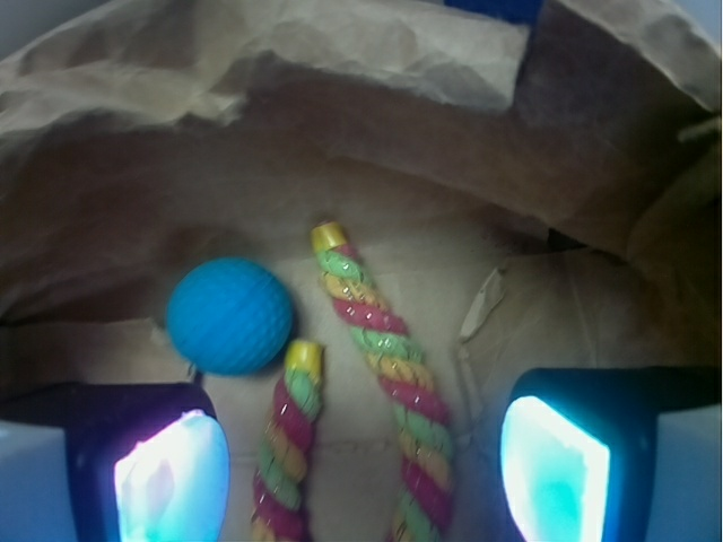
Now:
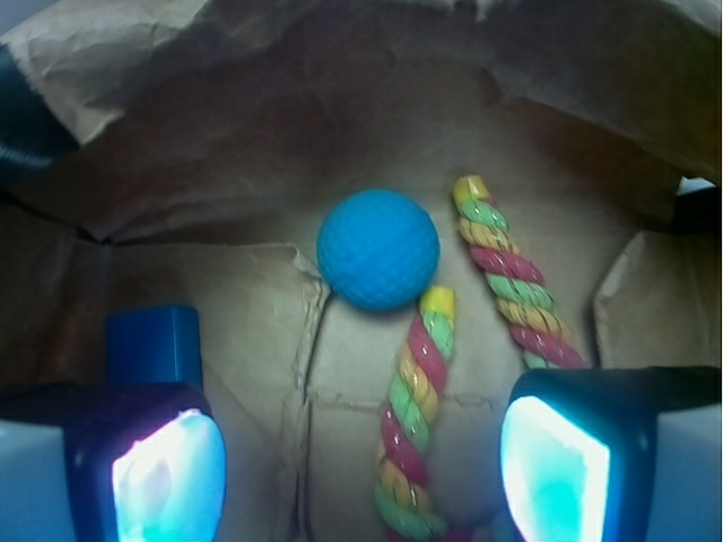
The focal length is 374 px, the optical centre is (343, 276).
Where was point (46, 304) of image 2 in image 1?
out of view
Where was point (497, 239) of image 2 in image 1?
[347, 292]
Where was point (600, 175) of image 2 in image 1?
[465, 201]
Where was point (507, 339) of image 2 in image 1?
[378, 382]
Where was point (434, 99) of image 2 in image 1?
[265, 158]
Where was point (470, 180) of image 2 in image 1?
[324, 228]
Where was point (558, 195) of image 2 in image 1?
[425, 226]
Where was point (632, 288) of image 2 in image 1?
[503, 317]
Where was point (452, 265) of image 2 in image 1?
[321, 313]
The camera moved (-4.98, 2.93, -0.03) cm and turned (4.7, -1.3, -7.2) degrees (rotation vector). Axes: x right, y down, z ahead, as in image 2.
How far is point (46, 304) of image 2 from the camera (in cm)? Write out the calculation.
In image 1: out of view, so can't triangulate
Estimated depth: about 12.5 cm
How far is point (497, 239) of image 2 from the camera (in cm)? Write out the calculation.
In image 1: (347, 292)
Lens distortion: small
Corrected for the turn = (347, 292) rotated by (-4.7, 1.3, 7.2) degrees = (352, 324)
Disparity in x = 352 - 497 = -145 px
Pixels from centre = 352 - 343 = 9 px
Depth = (focal length * move right - pixels from centre * move ahead) / disparity = (374 * (-4.98) - 9 * (-0.03)) / (-145) = (-1862.52 - (-0.27)) / (-145) = -1862.25 / (-145) = 12.8 cm
